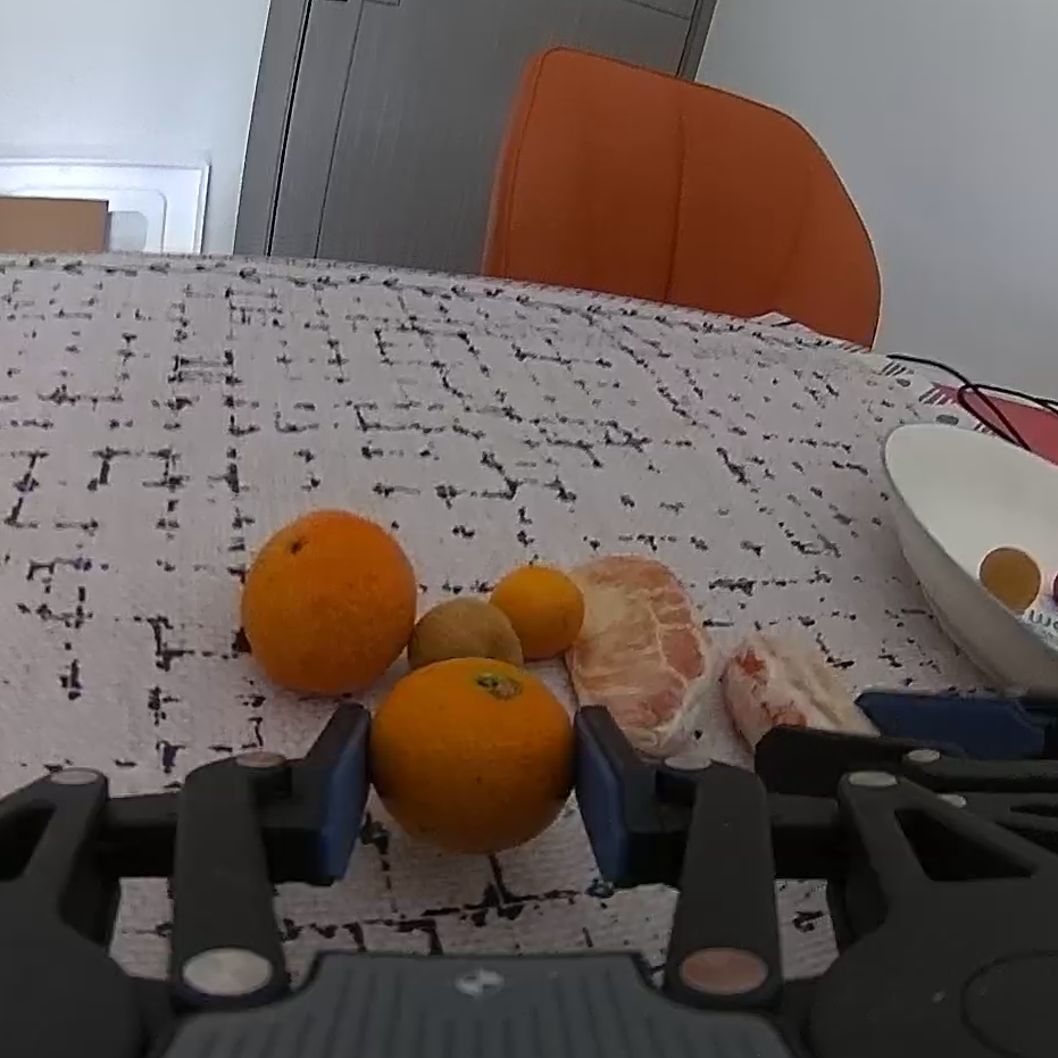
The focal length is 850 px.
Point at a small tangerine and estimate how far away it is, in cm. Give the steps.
Location: (538, 610)
Edge pixels: (517, 569), (569, 650)
Size in the image = sqrt((569 - 517)^2 + (650 - 569)^2) = 96 px
Physical size ≈ 2.5 cm
Depth = focal length * physical size / size in the image = 850 * 2.5 / 96 = 22.1 cm
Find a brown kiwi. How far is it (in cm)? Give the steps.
Location: (464, 633)
Edge pixels: (413, 634), (514, 630)
Size in the image = sqrt((514 - 413)^2 + (634 - 630)^2) = 101 px
Physical size ≈ 2.3 cm
Depth = focal length * physical size / size in the image = 850 * 2.3 / 101 = 19.4 cm
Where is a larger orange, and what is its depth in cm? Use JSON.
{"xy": [330, 599], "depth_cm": 17.9}
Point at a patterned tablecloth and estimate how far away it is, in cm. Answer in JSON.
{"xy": [32, 494], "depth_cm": 22.6}
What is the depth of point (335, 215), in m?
1.576
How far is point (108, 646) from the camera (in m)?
0.187
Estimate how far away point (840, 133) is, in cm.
121.5
